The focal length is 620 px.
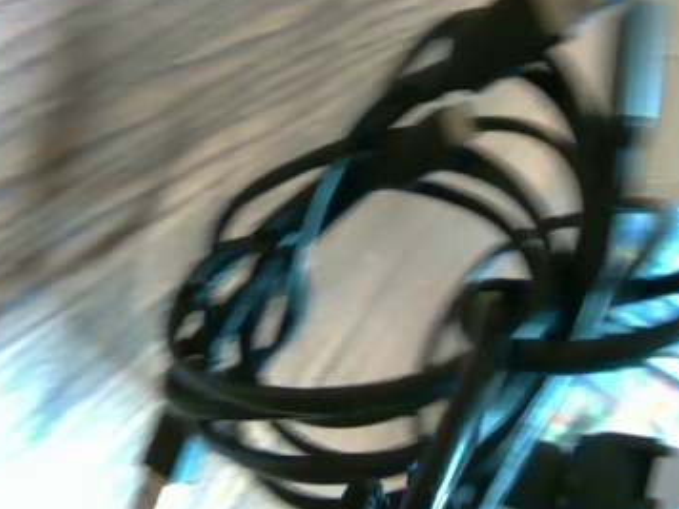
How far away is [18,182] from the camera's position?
0.183 meters

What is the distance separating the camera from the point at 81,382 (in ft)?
0.689

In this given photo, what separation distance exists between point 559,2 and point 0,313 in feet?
0.547

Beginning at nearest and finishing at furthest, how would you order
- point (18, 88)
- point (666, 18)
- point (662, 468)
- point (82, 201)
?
point (18, 88) → point (82, 201) → point (662, 468) → point (666, 18)

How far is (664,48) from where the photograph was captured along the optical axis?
76.5 centimetres

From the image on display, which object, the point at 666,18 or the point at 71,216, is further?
the point at 666,18

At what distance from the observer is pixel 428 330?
428 millimetres

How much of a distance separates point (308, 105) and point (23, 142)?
128mm

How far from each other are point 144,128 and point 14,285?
6.4 centimetres

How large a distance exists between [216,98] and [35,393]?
118 millimetres

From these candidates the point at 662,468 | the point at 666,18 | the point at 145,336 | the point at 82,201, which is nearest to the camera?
the point at 82,201

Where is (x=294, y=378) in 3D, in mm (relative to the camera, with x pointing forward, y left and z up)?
(308, 22, -62)

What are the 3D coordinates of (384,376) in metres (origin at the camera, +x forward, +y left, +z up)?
(0.388, -0.029, -0.077)

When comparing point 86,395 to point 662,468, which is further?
point 662,468

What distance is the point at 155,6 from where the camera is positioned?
8.25 inches

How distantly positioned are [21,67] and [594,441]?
44.6 centimetres

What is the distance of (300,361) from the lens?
1.016ft

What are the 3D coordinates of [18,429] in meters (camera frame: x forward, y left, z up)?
(0.195, 0.097, -0.053)

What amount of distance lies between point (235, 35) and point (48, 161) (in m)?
0.087

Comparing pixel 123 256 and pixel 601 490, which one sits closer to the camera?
pixel 123 256

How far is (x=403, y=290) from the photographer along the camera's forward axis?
0.387 metres

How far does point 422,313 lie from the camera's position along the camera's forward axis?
0.417 m

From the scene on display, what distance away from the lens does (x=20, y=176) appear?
183 mm
